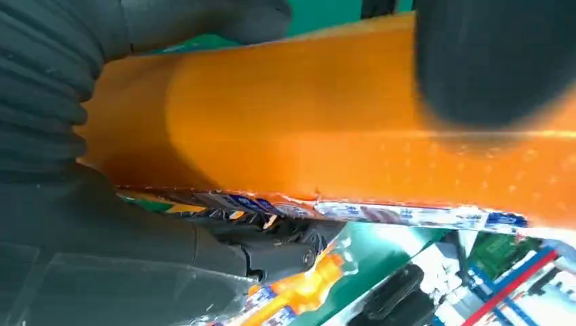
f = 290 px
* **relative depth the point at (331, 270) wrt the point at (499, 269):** -167.7 cm.
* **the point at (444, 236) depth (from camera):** 74.0 cm.
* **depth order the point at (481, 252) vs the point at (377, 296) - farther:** The point at (481, 252).
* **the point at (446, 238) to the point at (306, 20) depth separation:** 52.4 cm.
